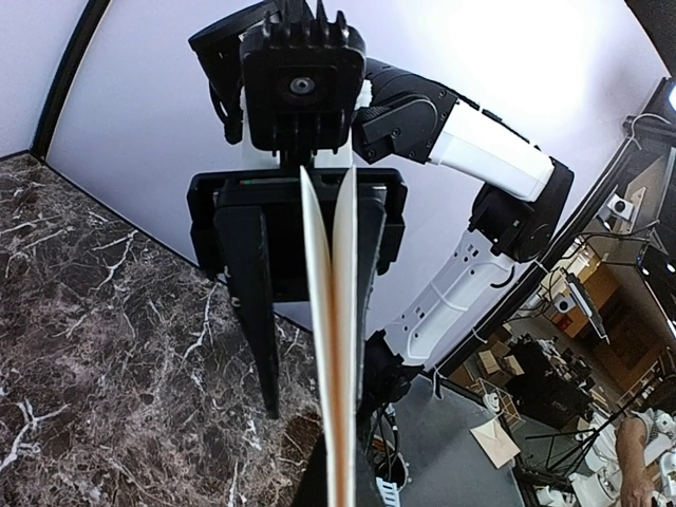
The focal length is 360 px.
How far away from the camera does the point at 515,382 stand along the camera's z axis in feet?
10.157

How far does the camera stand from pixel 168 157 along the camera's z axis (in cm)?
61.1

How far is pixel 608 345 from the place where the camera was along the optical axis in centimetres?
354.9

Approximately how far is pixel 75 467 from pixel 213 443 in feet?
0.532

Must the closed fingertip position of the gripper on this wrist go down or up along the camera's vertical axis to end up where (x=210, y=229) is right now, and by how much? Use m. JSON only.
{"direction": "up", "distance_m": 0.066}

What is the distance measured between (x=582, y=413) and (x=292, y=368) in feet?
13.322

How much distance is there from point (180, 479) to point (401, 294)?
53.5cm

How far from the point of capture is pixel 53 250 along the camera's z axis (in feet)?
1.350

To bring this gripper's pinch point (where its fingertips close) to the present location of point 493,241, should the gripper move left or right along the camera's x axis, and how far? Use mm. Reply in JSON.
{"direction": "right", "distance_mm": 190}

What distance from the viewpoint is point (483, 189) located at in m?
0.417

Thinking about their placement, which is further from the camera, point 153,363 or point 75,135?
point 75,135

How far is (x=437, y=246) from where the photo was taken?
2.213 ft

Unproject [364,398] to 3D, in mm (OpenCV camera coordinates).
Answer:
(52, 210, 501)

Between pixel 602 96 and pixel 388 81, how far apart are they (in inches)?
24.52

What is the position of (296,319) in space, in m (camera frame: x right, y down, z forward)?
(-0.065, 0.126, 0.700)

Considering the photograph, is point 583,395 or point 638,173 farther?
point 583,395

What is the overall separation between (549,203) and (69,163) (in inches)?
33.09

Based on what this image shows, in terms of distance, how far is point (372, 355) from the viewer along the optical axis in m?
0.490

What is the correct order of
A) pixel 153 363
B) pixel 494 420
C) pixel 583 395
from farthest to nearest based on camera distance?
pixel 583 395 > pixel 494 420 > pixel 153 363

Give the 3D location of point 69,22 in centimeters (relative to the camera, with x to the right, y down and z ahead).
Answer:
(-47.3, -42.2, 44.4)

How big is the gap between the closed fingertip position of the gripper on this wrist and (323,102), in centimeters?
10.7

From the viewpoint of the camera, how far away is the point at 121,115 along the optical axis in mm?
577

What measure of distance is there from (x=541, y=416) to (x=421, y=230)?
136.37 inches

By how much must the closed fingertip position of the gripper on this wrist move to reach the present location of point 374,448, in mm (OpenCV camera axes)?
(67, 244, 410)

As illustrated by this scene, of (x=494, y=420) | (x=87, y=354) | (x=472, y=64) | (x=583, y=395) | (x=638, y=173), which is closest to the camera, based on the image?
(x=87, y=354)

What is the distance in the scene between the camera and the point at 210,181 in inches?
6.18

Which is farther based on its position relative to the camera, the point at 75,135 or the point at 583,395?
the point at 583,395
